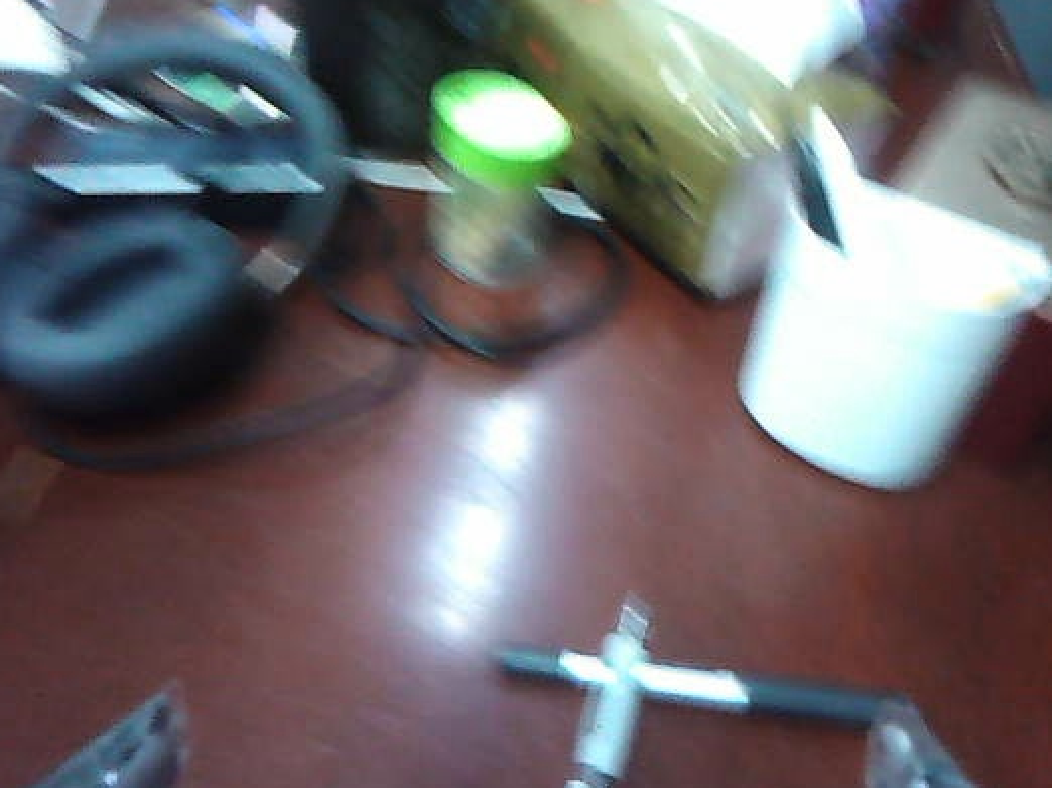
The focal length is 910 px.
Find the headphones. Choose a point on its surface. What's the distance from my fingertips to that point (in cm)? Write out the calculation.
Where the fingertips would meet: at (524, 737), depth ~ 11.4 cm
Headphones: at (115, 311), depth ~ 32.8 cm
Forward = object depth - fingertip depth = 32.8 - 11.4 = 21.4 cm
Right of the fingertips ~ -16.7 cm
Down from the fingertips ~ -7.0 cm
Total distance = sqrt(forward**2 + right**2 + down**2) = sqrt(21.4**2 + (-16.7)**2 + (-7.0)**2) = 28.0 cm
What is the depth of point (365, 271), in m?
0.428
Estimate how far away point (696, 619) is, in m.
0.318
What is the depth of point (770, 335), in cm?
36.2
